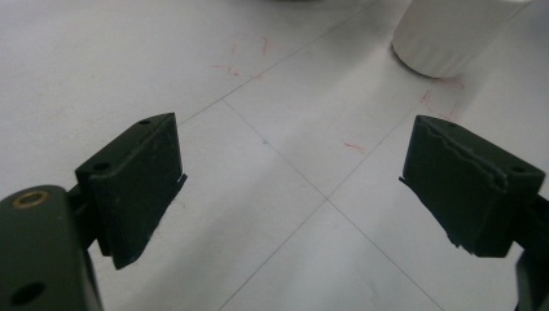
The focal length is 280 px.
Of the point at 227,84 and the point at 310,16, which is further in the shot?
the point at 310,16

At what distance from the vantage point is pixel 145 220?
0.269ft

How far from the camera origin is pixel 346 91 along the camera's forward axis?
0.203 metres

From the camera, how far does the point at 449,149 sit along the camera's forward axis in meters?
0.068

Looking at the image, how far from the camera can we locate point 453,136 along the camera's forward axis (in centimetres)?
7.0

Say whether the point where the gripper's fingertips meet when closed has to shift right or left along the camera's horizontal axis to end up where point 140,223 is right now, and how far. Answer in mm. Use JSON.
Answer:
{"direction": "left", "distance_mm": 43}

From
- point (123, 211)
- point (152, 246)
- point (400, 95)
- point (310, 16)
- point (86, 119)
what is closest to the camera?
point (123, 211)

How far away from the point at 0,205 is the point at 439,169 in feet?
0.350

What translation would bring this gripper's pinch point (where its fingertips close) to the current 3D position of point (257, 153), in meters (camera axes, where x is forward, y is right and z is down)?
(0.060, -0.015, 0.003)

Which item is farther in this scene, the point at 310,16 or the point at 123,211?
the point at 310,16

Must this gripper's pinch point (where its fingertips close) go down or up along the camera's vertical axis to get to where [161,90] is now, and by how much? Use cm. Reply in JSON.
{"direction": "up", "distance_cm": 3.7}

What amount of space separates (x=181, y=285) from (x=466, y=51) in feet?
0.749

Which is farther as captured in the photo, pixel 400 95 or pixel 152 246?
pixel 400 95

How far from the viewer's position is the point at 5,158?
0.143m

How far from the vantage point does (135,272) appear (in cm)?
12.7

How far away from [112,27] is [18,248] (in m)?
0.193

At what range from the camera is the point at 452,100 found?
0.213m

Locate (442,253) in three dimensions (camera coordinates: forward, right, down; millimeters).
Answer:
(154, 93, 54)

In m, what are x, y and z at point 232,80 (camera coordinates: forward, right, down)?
(0.192, -0.029, -0.051)

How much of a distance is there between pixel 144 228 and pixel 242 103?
118 millimetres

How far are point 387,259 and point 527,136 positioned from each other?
15.7 cm

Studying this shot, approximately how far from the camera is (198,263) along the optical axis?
0.437 feet

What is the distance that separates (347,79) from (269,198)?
11.3 cm

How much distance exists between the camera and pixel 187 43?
0.202m

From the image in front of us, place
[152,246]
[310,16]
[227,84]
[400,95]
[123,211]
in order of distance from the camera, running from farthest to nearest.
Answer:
[310,16] → [400,95] → [227,84] → [152,246] → [123,211]

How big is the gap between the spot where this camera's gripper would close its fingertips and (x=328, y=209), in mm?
65

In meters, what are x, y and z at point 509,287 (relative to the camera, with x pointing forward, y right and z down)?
(0.151, 0.127, 0.071)
